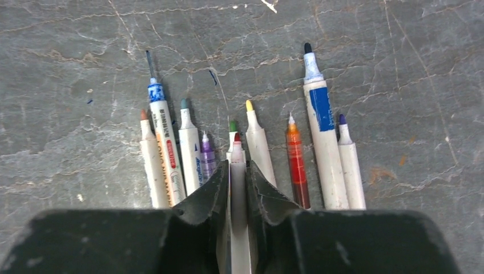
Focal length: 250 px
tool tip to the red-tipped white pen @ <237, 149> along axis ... 1.0 cm
